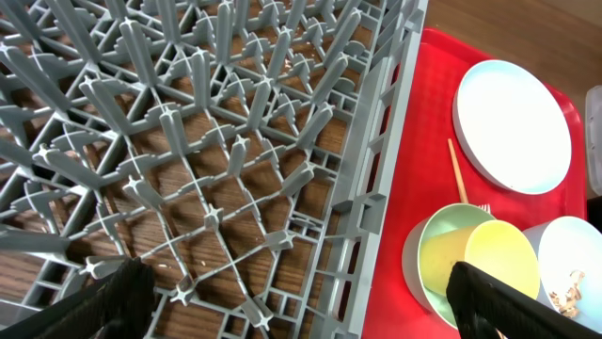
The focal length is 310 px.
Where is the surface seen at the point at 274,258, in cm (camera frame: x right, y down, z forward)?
(-2.5, 8.1, 28.2)

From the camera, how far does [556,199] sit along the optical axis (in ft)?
1.326

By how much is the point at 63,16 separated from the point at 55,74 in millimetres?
70

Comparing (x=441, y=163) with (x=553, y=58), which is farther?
(x=553, y=58)

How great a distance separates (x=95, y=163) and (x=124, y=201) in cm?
4.3

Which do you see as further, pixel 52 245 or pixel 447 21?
pixel 447 21

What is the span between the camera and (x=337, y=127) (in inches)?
13.51

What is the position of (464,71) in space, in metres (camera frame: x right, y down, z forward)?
(0.225, -0.137, 0.418)

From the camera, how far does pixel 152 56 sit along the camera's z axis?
0.300 m

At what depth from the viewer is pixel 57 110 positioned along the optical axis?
251 millimetres

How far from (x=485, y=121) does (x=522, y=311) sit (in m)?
0.401

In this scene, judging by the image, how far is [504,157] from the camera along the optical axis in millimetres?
394

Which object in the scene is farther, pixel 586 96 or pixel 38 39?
pixel 586 96

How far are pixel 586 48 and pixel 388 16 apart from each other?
407 millimetres

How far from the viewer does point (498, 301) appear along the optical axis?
0.234 ft

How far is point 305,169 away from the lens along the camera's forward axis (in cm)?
21.9

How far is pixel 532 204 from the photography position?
39.0cm

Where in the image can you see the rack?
(236, 141)
